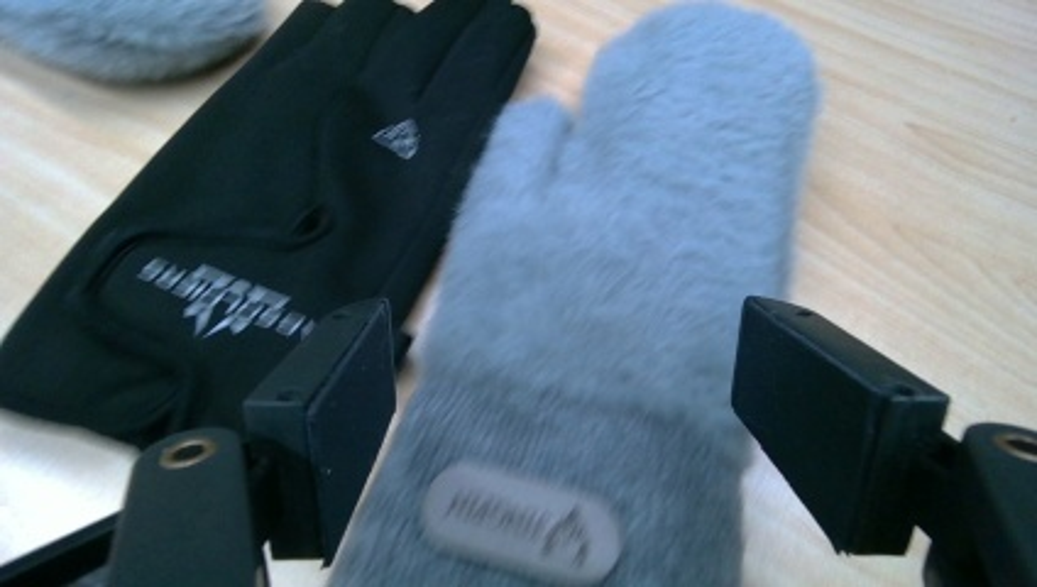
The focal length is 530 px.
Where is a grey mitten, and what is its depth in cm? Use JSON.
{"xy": [108, 40], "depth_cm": 17.4}
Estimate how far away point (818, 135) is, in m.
0.21
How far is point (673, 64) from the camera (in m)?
0.19
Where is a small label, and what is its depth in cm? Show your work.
Position in the image: (534, 529)
Edge pixels: (425, 498), (621, 553)
Apparent size = sqrt((621 - 425)^2 + (553 - 498)^2) = 204 px
Real size: about 4.0 cm
Depth = focal length * real size / apparent size = 530 * 4.0 / 204 = 10.4 cm
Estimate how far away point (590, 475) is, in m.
0.11
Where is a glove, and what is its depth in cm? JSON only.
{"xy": [558, 473], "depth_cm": 11.1}
